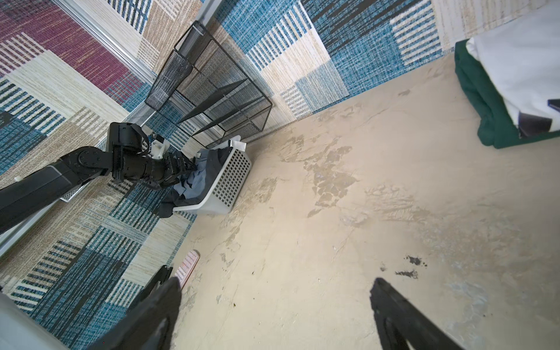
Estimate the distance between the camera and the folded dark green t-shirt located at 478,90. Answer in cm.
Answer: 28.1 centimetres
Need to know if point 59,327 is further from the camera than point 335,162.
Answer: yep
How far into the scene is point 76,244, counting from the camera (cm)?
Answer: 60.2 centimetres
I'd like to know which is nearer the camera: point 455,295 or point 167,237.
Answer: point 455,295
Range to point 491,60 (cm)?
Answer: 26.8 centimetres
